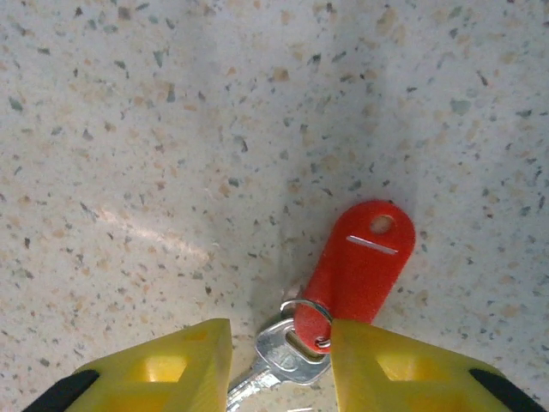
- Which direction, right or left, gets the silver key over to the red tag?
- Right.
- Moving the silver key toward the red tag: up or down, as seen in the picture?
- Up.
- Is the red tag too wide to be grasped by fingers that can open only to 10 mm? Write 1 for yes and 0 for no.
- 1
